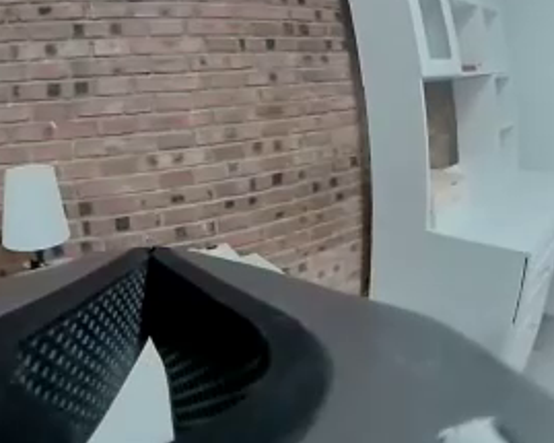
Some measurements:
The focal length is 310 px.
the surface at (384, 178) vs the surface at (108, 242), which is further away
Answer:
The surface at (384, 178)
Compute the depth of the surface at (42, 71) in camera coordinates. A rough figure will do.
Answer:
602 millimetres
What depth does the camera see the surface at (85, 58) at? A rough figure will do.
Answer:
658 millimetres
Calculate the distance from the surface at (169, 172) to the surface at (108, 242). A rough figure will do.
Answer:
281 millimetres
